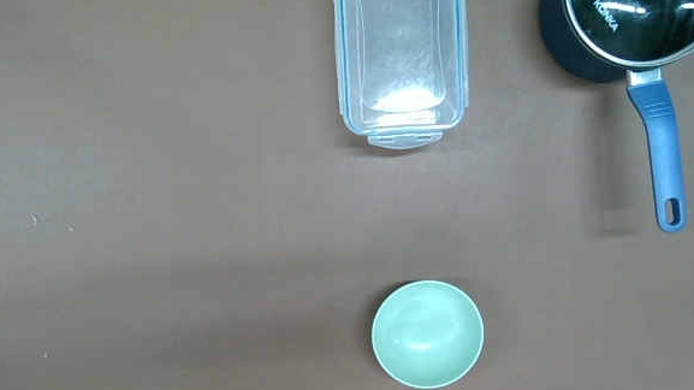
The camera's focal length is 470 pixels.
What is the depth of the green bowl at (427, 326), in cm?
59.0
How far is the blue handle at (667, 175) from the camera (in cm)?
49.5
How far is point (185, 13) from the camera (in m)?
0.562
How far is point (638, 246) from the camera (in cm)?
59.3
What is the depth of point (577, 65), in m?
0.523
